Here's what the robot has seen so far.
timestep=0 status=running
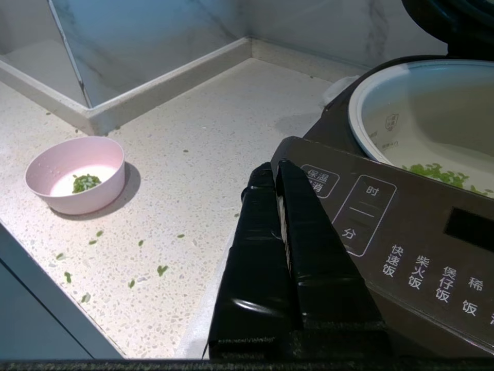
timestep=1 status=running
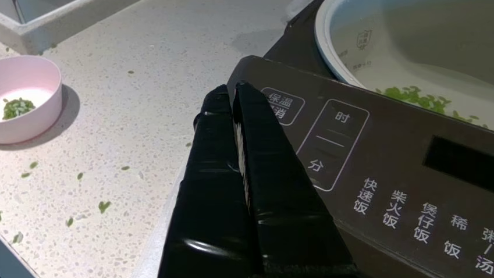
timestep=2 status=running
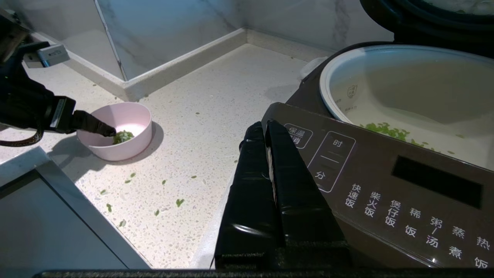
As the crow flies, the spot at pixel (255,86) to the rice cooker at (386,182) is 470 millimeters.
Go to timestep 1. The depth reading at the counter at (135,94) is 462 millimeters.
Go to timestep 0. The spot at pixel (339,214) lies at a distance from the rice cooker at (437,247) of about 44 millimeters.
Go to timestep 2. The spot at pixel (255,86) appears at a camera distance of 583 millimeters.
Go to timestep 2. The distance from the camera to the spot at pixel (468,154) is 317 millimeters.
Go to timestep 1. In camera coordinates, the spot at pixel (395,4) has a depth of 350 millimeters.
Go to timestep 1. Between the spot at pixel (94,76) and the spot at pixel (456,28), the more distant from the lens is the spot at pixel (94,76).
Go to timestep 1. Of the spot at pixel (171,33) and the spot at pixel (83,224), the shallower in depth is the spot at pixel (83,224).
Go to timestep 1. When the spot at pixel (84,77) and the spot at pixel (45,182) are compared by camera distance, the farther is the spot at pixel (84,77).
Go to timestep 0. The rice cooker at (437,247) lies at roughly 140 millimeters from the camera.
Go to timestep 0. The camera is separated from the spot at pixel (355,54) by 631 millimeters.
